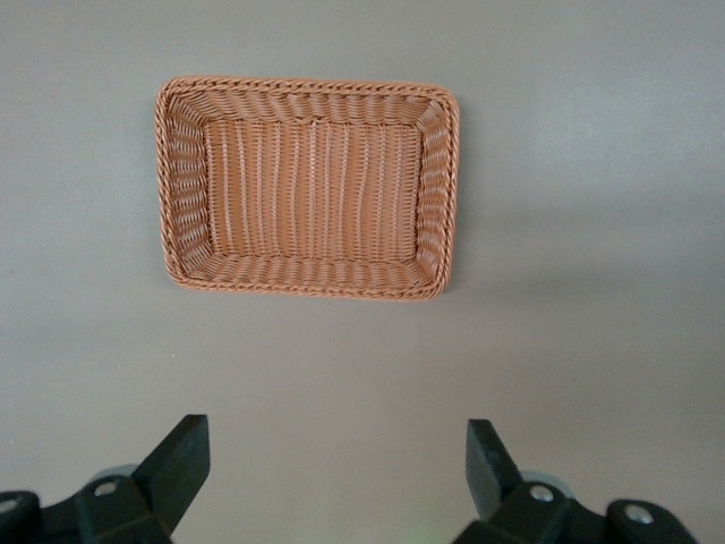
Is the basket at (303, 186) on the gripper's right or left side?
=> Left
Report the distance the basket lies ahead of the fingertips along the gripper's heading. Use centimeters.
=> 41.8 cm
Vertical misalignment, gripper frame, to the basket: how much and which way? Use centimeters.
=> 14.3 cm up
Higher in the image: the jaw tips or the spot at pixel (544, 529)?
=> The jaw tips
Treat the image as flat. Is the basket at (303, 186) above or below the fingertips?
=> Above
